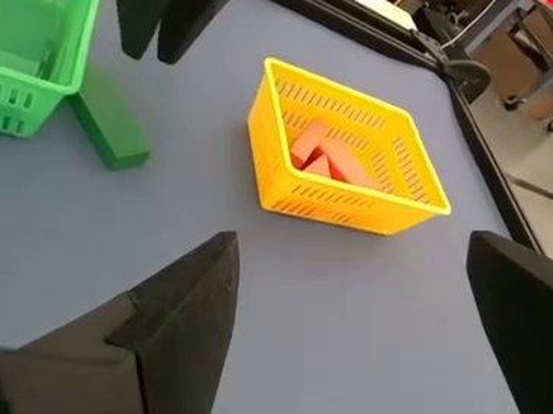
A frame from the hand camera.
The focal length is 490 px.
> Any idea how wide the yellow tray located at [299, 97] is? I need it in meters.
roughly 0.16 meters
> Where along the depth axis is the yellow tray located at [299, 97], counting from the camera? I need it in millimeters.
roughly 388 millimeters
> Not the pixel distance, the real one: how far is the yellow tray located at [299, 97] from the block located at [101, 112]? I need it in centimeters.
roughly 15 centimeters
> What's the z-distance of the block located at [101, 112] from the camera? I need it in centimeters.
roughly 29 centimeters
